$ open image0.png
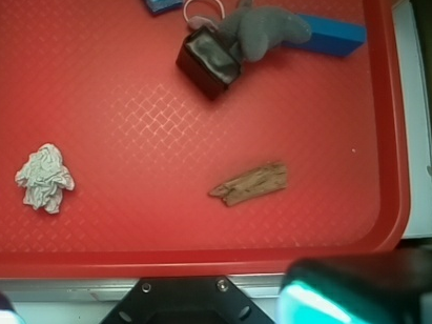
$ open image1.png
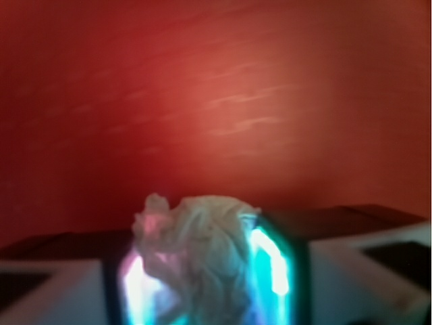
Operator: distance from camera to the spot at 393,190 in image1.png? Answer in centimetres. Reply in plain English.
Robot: The distance between the lens and the spot at 393,190 in image1.png is 8.3 cm.
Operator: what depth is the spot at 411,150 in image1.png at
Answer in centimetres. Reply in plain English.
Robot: The depth at the spot at 411,150 in image1.png is 8.2 cm.
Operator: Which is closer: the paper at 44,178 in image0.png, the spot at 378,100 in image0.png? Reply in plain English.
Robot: Of the paper at 44,178 in image0.png and the spot at 378,100 in image0.png, the lower depth value goes to the paper at 44,178 in image0.png.
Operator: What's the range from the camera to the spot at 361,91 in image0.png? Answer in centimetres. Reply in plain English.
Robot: The distance between the lens and the spot at 361,91 in image0.png is 32.1 cm.
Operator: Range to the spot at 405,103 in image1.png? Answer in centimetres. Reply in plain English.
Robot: The spot at 405,103 in image1.png appears at a camera distance of 7.9 cm.
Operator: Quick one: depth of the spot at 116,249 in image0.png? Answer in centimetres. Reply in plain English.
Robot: Seen from the camera, the spot at 116,249 in image0.png lies at a depth of 26.4 cm.
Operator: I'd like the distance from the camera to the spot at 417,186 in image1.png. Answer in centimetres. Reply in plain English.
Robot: The spot at 417,186 in image1.png appears at a camera distance of 8.4 cm.
